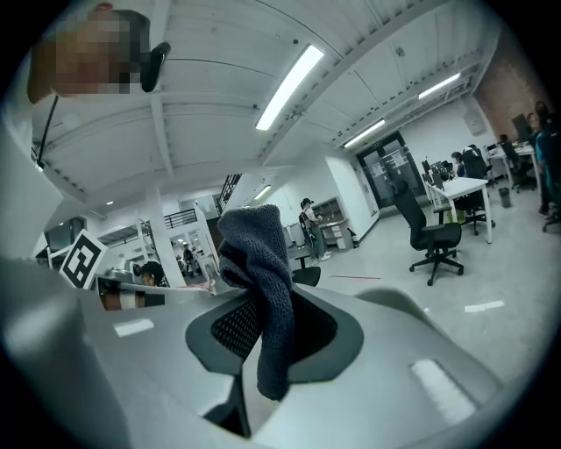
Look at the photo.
Depth to the spot at column 195, row 117, please. Measure in metres. Reply in plain English. Roughly 1.37 metres from the viewpoint.
Check the photo: how much farther is the spot at column 330, row 146 than the spot at column 175, row 173, in metres? Reply in plain English. 1.41 metres.
In this picture, how far from the camera is the spot at column 334, row 179, in metres? Reply in plain English. About 3.08 metres.
Figure out whether the spot at column 166, row 152 or the spot at column 299, row 245 is nearer the camera. Reply in plain English. The spot at column 166, row 152 is nearer.
Find the depth of the spot at column 220, row 124. Measure in metres. Reply in plain English. About 1.68 metres from the camera.
Please estimate how far the spot at column 195, row 117 lies from the spot at column 175, row 173. Measure in metres. Reply in plain English. Somewhere around 1.22 metres.
